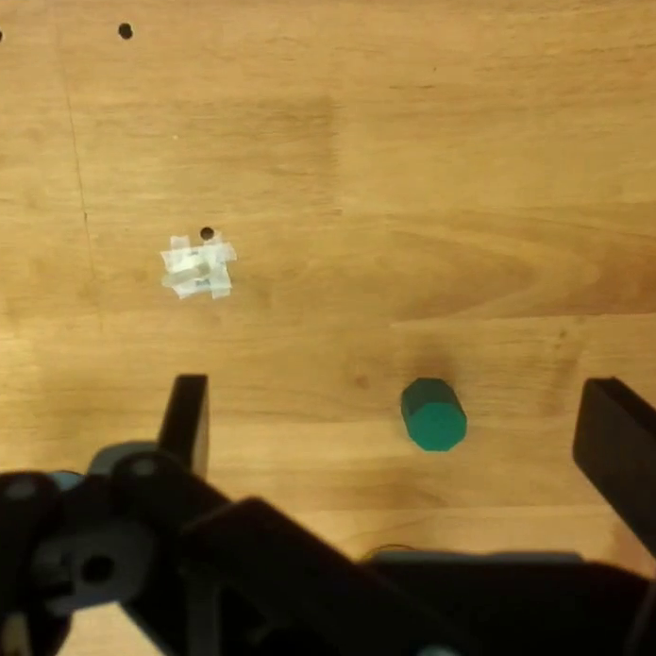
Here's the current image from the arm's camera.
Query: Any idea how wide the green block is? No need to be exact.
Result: 4 cm
